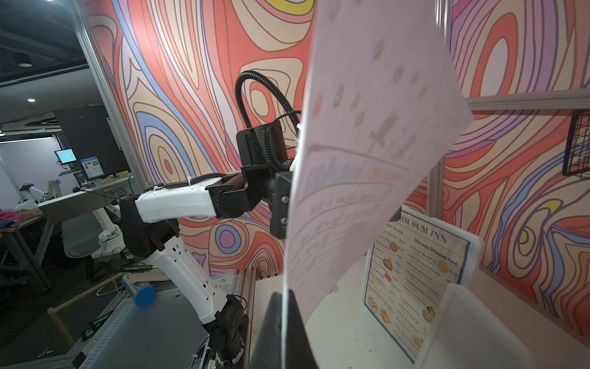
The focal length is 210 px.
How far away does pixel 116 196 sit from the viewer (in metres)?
0.852

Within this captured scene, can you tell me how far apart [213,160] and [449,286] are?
0.672 meters

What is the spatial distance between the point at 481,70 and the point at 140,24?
0.958m

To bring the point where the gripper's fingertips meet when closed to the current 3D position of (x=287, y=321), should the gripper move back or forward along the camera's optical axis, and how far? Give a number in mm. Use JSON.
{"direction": "back", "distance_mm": 21}

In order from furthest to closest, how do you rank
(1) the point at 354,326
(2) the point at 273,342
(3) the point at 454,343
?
(1) the point at 354,326, (3) the point at 454,343, (2) the point at 273,342

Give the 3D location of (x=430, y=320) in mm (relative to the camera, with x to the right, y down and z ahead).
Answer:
(282, 246, 399)

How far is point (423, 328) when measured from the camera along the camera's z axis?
0.413 meters

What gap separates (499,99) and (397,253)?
446mm

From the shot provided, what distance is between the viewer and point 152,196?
390 millimetres

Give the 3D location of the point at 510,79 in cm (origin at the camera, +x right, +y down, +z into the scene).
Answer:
(55.4, -24.0, 50.6)

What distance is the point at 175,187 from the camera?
0.395 metres

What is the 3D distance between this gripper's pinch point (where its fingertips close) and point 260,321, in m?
0.619

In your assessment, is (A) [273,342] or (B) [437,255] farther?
(B) [437,255]

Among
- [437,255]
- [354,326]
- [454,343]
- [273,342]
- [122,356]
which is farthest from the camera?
[122,356]

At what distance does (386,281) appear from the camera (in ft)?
1.657

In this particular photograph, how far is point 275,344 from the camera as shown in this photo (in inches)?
2.57

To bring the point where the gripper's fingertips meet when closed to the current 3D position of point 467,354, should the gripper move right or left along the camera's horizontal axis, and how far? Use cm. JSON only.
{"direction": "right", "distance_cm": 21.5}

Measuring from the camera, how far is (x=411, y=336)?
0.439 meters

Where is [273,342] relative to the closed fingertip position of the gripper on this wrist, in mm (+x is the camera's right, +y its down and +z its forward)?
(-4, -4, -30)

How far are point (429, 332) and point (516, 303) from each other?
449 millimetres

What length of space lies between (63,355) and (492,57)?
1434 mm

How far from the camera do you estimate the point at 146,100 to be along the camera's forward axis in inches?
25.44

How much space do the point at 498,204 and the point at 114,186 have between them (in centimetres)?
132.3

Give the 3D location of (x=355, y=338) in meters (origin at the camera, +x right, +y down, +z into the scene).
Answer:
(0.178, 0.362, 0.518)

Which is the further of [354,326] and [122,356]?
[122,356]

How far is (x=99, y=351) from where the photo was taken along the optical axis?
62.1 centimetres
